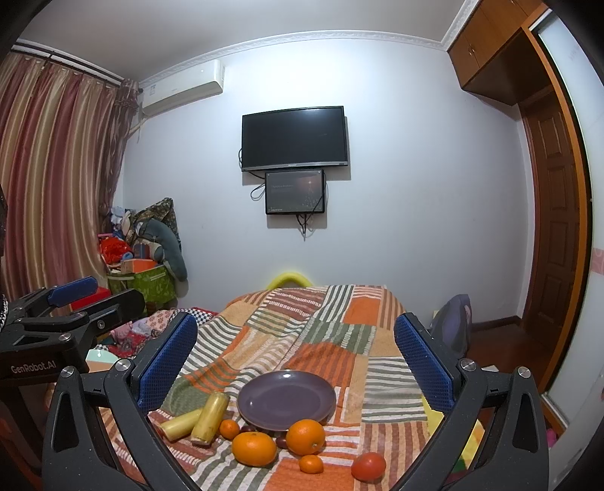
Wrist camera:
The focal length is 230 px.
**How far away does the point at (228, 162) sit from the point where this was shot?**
Around 1.60 m.

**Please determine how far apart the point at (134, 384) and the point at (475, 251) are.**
Around 1.96 m, point to point.

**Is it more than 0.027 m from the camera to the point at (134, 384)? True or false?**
True.

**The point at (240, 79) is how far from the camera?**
Somewhere near 1.49 m.

